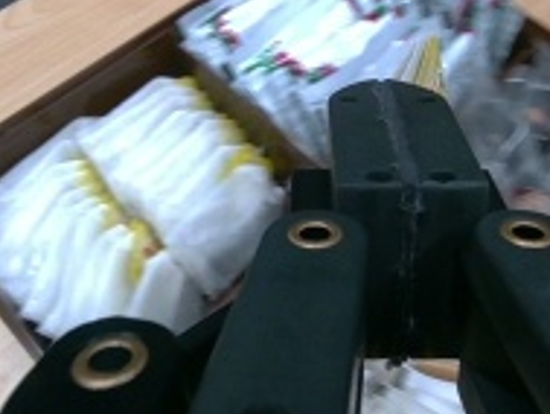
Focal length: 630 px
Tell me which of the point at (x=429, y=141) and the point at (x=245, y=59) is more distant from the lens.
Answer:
The point at (x=245, y=59), by depth.
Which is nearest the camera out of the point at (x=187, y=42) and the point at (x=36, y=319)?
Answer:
The point at (x=36, y=319) is closest.
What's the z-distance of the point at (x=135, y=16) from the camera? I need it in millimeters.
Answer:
The point at (x=135, y=16) sits about 376 millimeters away.
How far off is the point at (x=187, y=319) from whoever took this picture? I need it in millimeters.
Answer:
That's 271 millimeters.
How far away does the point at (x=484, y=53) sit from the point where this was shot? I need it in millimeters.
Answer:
About 287 millimeters.
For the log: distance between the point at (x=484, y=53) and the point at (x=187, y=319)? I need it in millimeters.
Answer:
Roughly 181 millimeters in a straight line.
